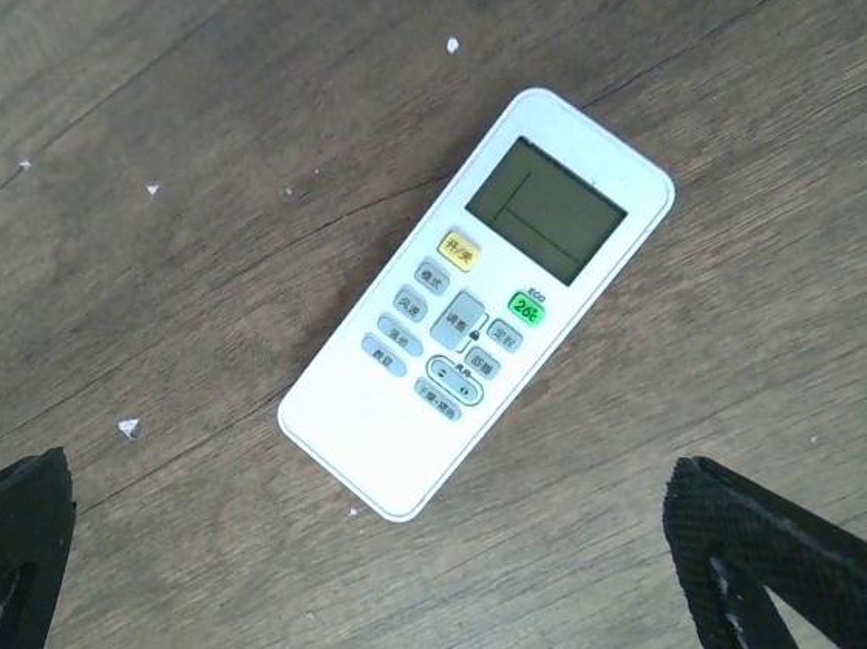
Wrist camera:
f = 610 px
Sweeping upward from the bottom border of the picture, would the green button at 524,308 be reached before the greenish display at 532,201?

Yes.

A graduated filter darkens the photo progressively toward its bottom edge. Which of the green button at 524,308 or the greenish display gets darkened more?

The green button.

